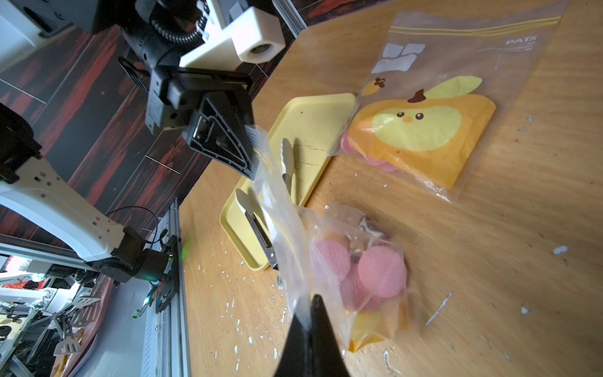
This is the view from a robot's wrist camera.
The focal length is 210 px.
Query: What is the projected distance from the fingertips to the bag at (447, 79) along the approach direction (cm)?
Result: I'd say 21.0 centimetres.
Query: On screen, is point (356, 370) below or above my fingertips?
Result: Point (356, 370) appears below the fingertips in the image.
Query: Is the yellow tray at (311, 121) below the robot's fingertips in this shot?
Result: No.
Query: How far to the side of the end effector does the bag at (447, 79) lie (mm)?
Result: Maybe 162 millimetres to the right.
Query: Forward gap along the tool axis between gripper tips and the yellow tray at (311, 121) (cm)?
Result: Close to 35.8 centimetres.
